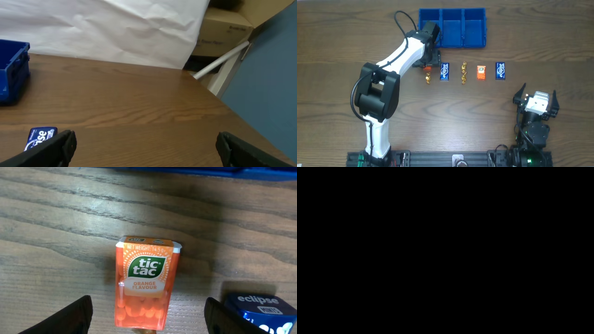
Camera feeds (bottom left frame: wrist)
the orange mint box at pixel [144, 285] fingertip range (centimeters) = 1.4
